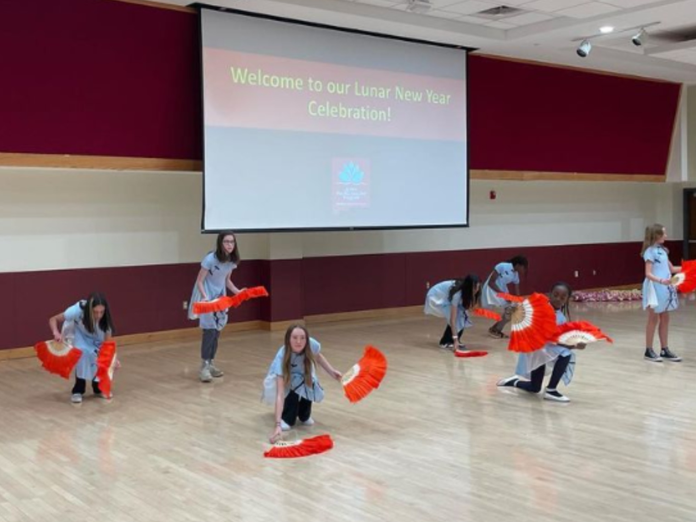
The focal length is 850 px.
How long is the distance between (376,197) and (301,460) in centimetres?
651

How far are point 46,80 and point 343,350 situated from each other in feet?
14.5

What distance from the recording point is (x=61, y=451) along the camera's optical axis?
18.2ft

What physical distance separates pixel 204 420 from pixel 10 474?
1.68m

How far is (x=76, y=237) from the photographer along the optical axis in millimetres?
9837

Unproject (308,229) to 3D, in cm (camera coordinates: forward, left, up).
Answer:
(1067, 50, 40)

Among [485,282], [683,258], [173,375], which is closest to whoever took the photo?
[173,375]

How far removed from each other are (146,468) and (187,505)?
784mm

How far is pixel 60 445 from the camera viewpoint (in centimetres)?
570

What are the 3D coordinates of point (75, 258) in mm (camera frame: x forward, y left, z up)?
(9831, 3220, 29)

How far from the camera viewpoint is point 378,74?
11.4 metres

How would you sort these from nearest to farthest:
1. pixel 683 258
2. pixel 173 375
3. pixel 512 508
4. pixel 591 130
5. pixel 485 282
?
pixel 512 508 < pixel 173 375 < pixel 485 282 < pixel 591 130 < pixel 683 258

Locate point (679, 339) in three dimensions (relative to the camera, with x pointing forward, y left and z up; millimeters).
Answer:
(10456, -3984, -956)

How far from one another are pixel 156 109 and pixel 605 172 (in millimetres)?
8716

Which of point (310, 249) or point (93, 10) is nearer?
point (93, 10)

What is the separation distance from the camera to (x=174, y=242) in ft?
35.2

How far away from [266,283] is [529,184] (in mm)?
5888

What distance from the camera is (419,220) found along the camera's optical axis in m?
12.1

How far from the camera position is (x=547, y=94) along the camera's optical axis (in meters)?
14.1

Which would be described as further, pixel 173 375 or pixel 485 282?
pixel 485 282

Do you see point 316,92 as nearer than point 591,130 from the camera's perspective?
Yes

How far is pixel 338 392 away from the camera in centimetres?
741

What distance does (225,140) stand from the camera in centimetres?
981
